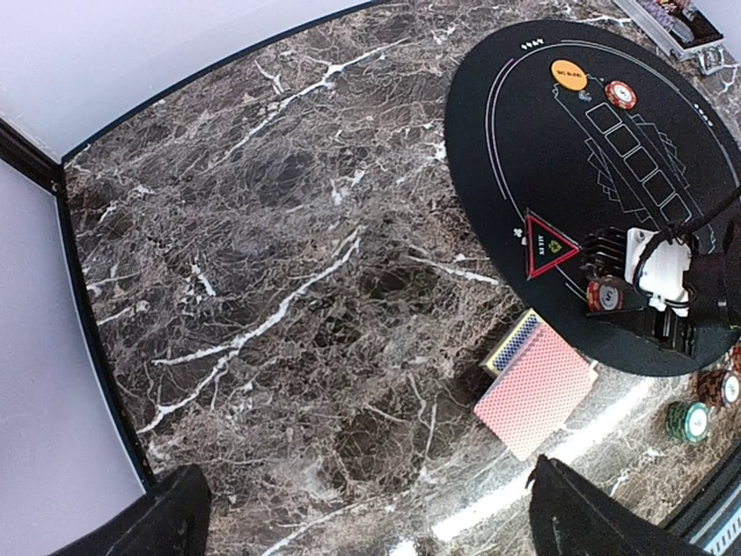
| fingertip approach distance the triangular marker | 27.0 cm |
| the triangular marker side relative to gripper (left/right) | right |
